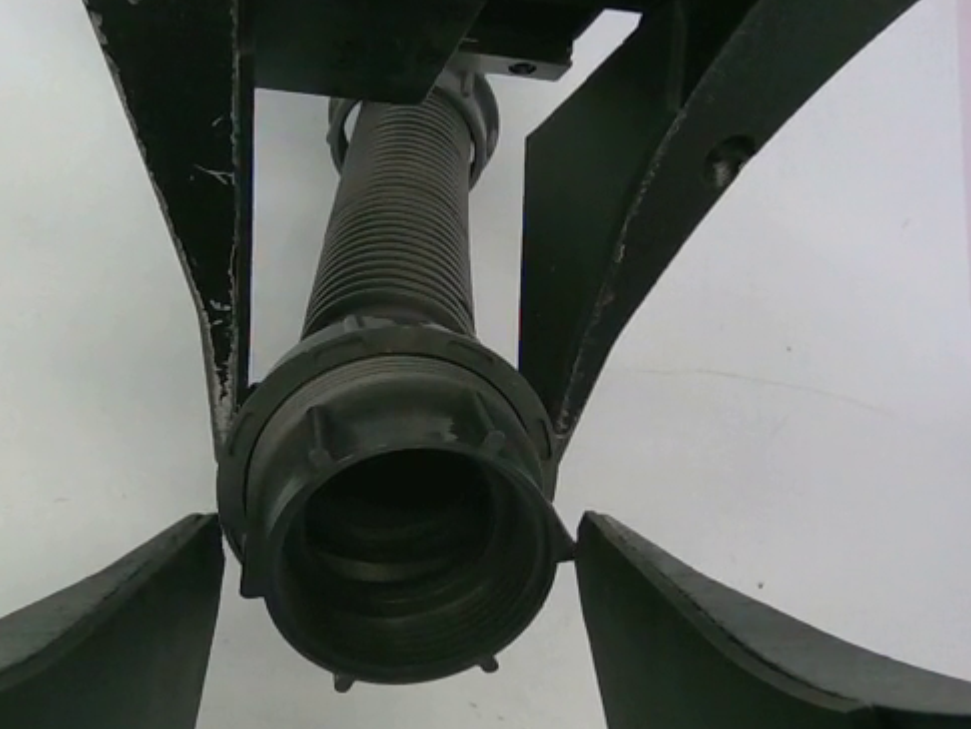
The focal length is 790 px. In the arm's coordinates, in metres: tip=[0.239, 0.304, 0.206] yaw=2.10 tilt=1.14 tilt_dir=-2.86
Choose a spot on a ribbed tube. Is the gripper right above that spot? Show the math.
Ribbed tube: pixel (397, 245)
Spot straight below the gripper: (366, 534)
Gap right in the image ≈ 0.016 m
Gap up in the image ≈ 0.074 m
Image right, in the arm's axes = (cos(yaw), sin(yaw)) = (cos(2.10), sin(2.10)) = (-0.505, 0.863)
Image up, in the arm's axes = (-sin(yaw), cos(yaw)) = (-0.863, -0.505)
Move = gap right × image right + gap up × image up = 0.016 × (-0.505, 0.863) + 0.074 × (-0.863, -0.505) = (-0.072, -0.024) m
Target = tip + move = (0.239, 0.304) + (-0.072, -0.024) = (0.167, 0.280) m
Distance to move = √((-0.072)² + (-0.024)²) = 0.076 m
Lined up (within 0.02 m)? 0.076 ≥ 0.02, so no
